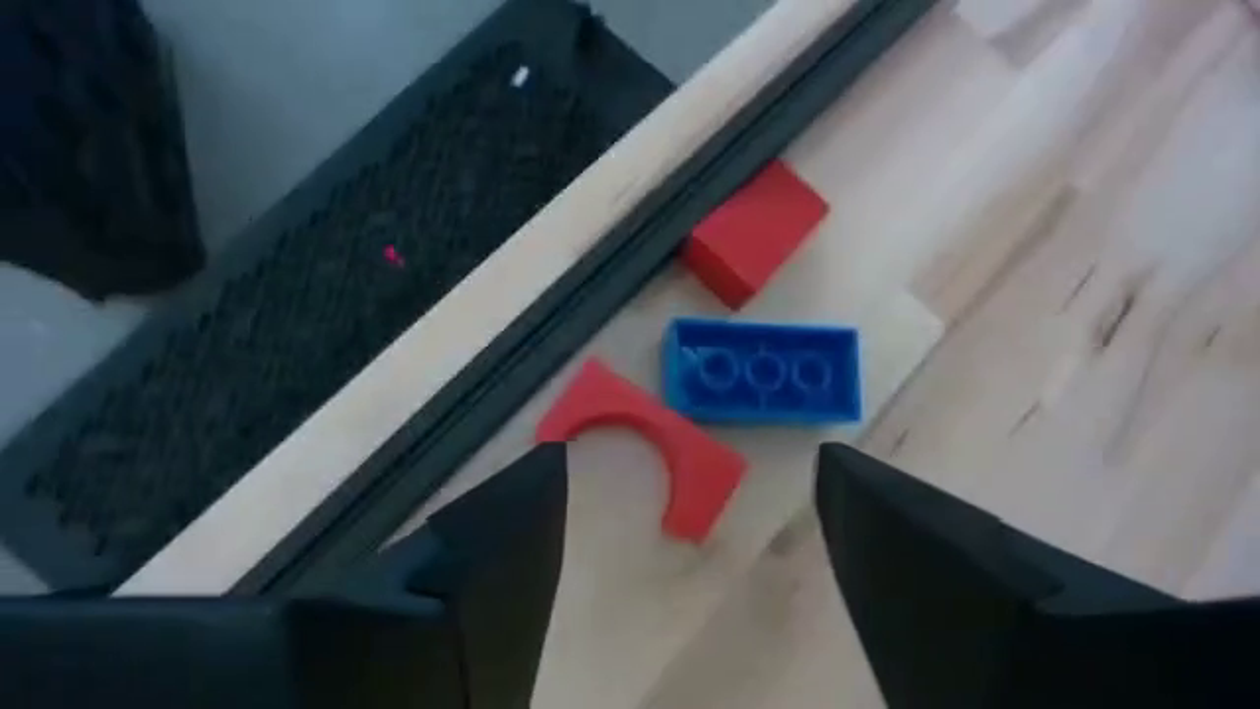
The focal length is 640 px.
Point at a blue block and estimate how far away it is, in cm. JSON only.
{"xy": [751, 373], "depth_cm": 21.5}
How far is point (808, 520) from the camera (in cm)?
22.5
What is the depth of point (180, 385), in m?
0.459
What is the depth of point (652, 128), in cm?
24.3
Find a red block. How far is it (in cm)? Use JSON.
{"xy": [755, 229], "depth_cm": 22.4}
